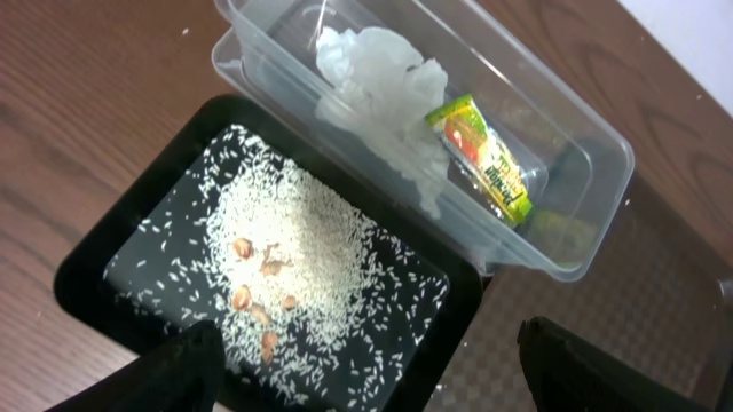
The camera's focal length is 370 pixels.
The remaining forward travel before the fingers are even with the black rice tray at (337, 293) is 183 mm.
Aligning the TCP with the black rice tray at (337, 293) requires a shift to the left.
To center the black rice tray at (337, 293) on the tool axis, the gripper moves 27 mm to the left and 135 mm down.
